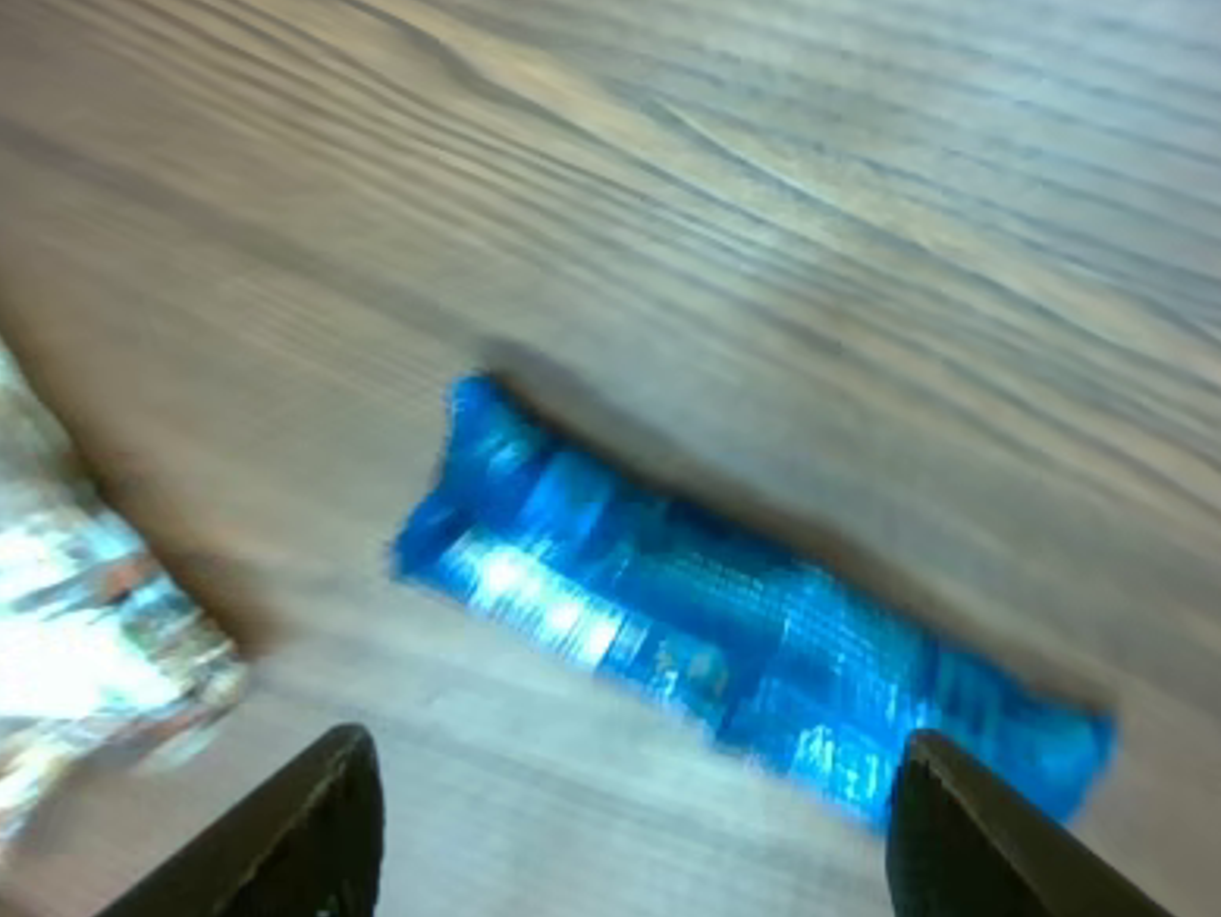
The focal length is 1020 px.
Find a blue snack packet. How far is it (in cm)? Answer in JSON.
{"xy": [651, 591], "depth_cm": 26.3}
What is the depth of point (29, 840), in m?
0.36
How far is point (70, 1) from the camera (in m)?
0.28
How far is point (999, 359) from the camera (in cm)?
25.3
